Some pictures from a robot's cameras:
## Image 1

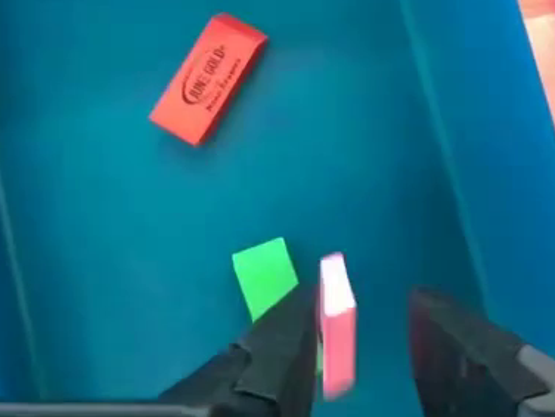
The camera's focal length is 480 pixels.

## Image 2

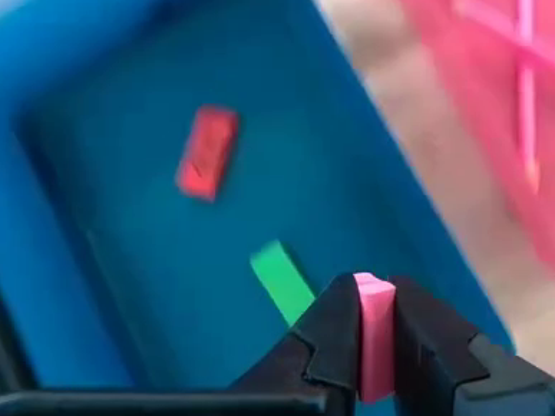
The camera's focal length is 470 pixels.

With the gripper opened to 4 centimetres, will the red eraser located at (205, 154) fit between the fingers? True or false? True.
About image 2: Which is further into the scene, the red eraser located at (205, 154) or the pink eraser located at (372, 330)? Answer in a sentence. The more distant is the red eraser.
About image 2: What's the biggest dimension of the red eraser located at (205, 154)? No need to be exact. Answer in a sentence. I'd guess 5 centimetres.
